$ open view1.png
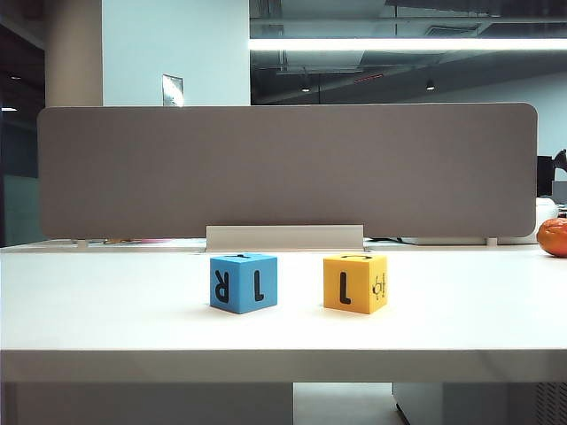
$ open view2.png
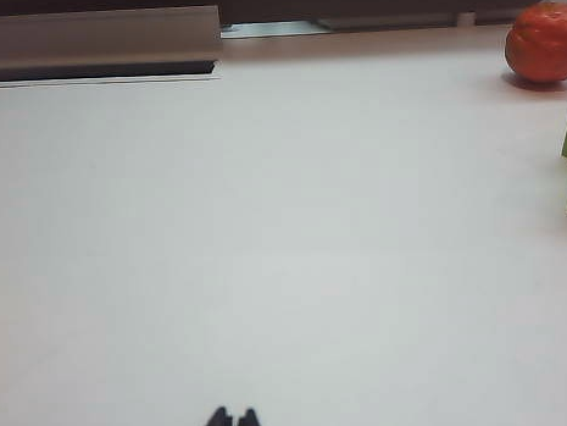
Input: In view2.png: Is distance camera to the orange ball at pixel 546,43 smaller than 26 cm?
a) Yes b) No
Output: b)
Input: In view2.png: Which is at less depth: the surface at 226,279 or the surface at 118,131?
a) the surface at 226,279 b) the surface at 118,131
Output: a)
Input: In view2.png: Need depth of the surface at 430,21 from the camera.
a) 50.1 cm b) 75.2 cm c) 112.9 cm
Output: b)
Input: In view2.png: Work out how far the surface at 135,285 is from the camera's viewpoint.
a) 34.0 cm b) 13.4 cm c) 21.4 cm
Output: a)
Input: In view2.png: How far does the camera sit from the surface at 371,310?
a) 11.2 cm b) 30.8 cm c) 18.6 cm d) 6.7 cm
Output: b)
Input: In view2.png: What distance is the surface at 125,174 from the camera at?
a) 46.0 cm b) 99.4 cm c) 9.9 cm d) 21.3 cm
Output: a)
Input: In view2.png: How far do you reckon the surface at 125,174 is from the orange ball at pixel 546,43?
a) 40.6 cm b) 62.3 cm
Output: a)
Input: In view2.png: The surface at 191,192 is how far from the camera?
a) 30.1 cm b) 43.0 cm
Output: b)
